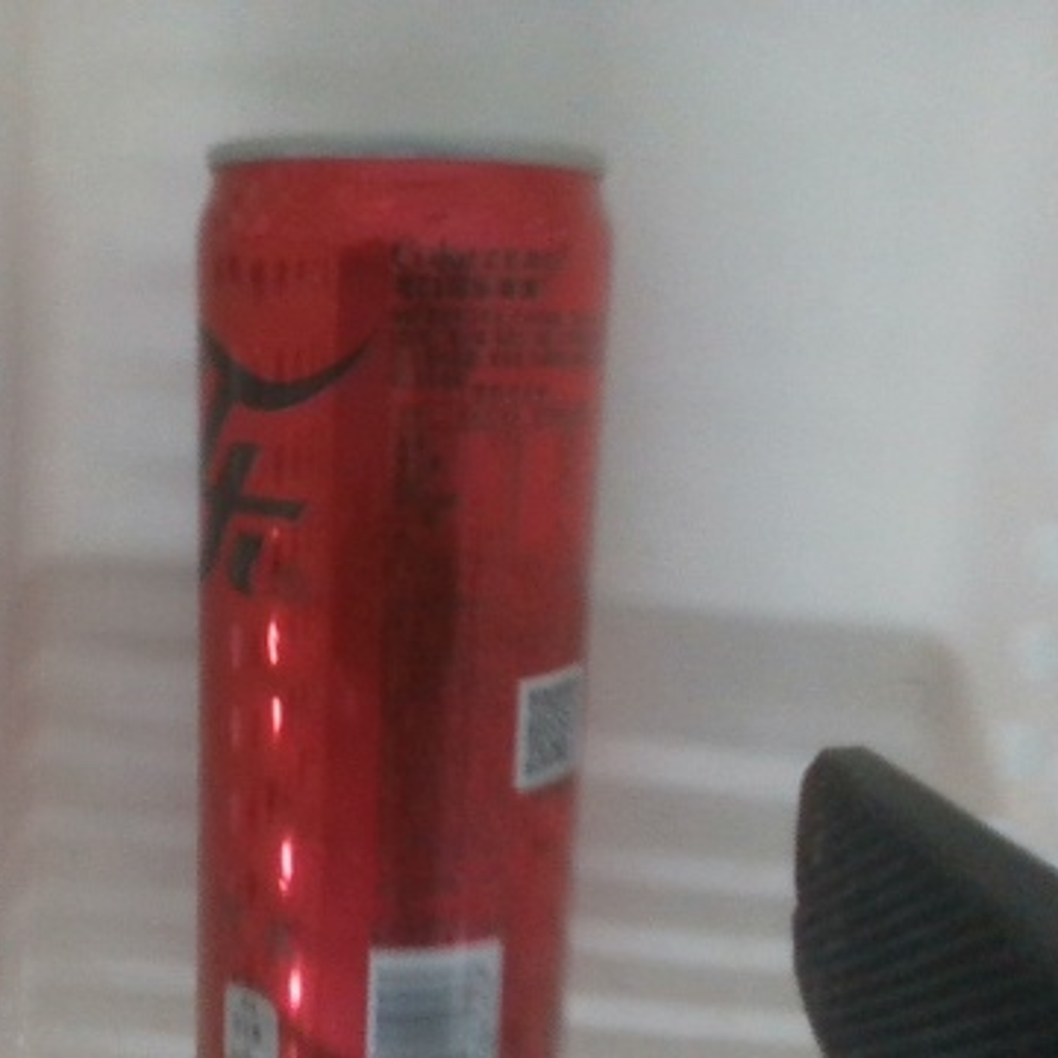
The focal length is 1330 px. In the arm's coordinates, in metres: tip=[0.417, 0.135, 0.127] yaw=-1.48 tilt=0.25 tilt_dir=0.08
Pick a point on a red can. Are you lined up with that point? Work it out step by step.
Red can: at (404, 589)
Going straight down, the gripper lands at: (391, 722)
Gap right in the picture ≈ 0.003 m
Gap up in the picture ≈ 0.018 m
Picture right, in the arm's axes = (cos(yaw), sin(yaw)) = (cos(-1.48), sin(-1.48)) = (0.091, -0.996)
Picture up, in the arm's axes = (-sin(yaw), cos(yaw)) = (0.996, 0.091)
Move = gap right × picture right + gap up × picture up = 0.003 × (0.091, -0.996) + 0.018 × (0.996, 0.091) = (0.018, -0.001) m
New position = tip + move = (0.417, 0.135) + (0.018, -0.001) = (0.435, 0.134) m
Length of the move = √(0.018² + (-0.001)²) = 0.018 m
Lined up (within 0.02 m)? 0.018 < 0.02, so yes
